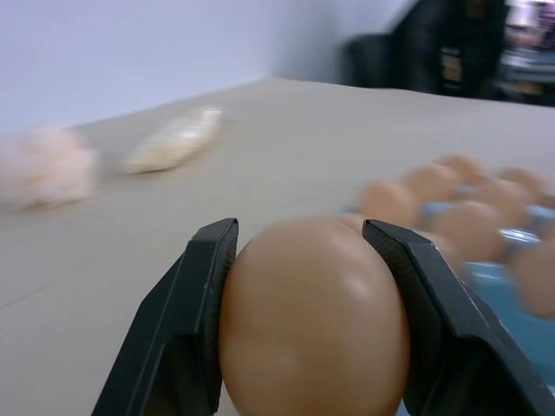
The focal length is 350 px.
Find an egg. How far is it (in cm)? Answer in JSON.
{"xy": [315, 333], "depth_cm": 6.2}
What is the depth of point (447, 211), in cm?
22.0
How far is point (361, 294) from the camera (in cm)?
6.6
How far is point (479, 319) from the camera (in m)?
0.059
